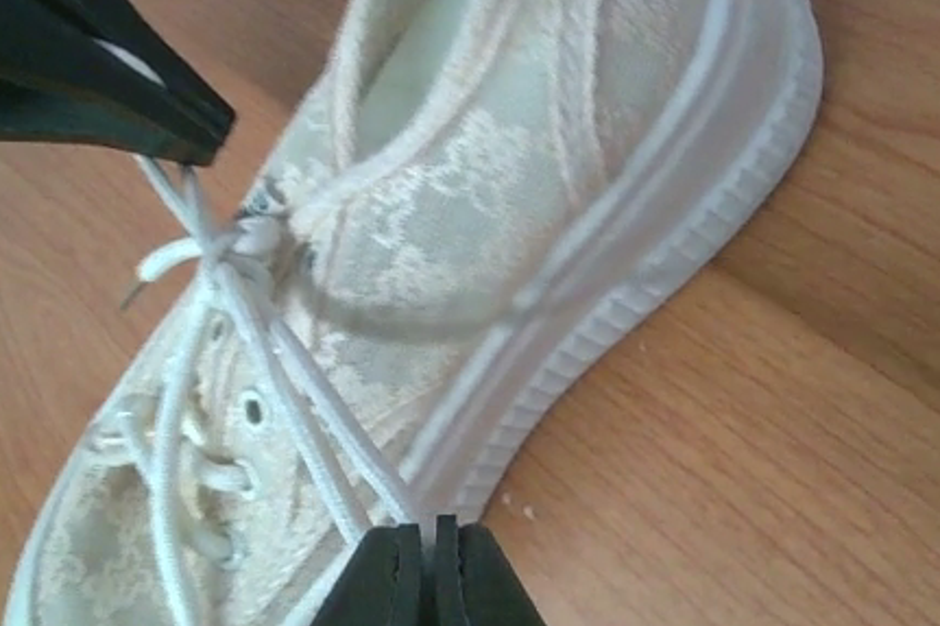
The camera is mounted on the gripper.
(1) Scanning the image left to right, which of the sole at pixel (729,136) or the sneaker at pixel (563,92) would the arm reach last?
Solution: the sole
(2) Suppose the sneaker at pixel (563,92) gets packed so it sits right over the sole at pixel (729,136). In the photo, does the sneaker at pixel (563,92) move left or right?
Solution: right
